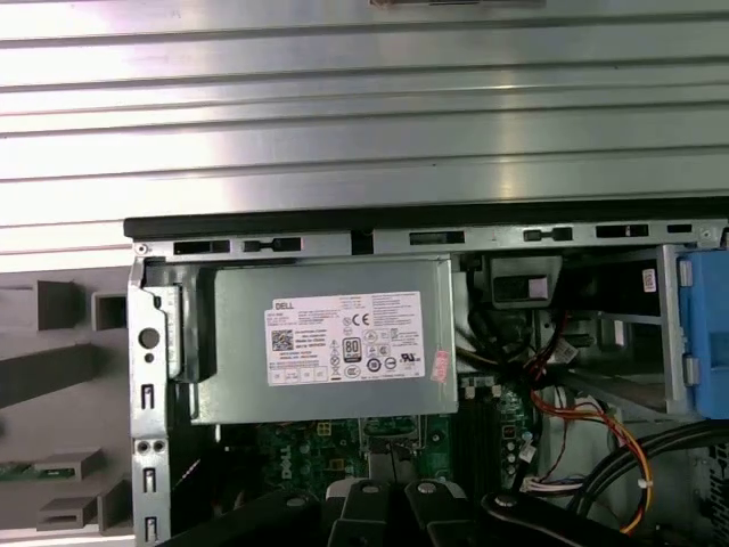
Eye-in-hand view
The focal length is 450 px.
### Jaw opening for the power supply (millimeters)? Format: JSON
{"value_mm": 76}

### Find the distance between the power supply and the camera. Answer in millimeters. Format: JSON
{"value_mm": 223}

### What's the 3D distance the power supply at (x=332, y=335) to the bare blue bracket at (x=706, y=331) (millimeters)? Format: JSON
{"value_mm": 182}

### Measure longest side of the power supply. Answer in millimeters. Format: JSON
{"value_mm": 118}

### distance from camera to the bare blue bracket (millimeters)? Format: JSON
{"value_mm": 215}

